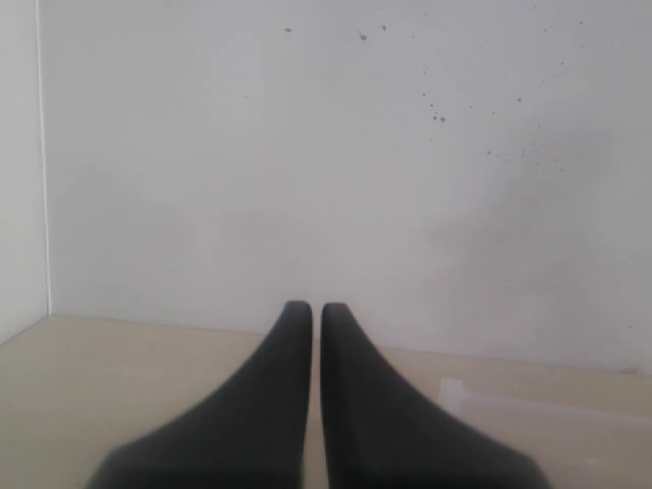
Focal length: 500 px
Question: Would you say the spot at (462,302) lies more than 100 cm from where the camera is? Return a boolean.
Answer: False

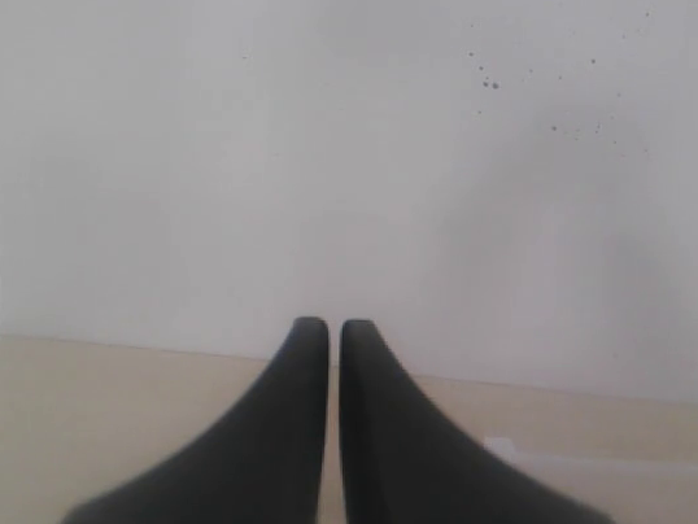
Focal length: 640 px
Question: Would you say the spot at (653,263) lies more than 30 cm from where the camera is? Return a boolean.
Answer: True

